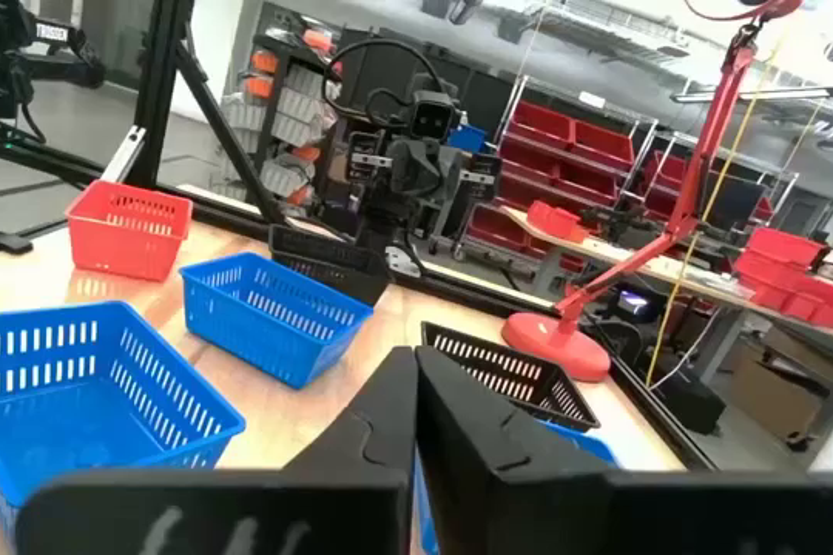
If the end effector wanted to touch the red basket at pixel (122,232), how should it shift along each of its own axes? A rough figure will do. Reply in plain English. Move 0.24 metres to the left, 0.07 metres down and 0.37 metres forward.
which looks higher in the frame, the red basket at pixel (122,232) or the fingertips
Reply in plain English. In the frame, the red basket at pixel (122,232) appears higher than the fingertips.
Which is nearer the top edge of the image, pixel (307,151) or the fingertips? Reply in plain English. Pixel (307,151) is closer to the top edge than the fingertips.
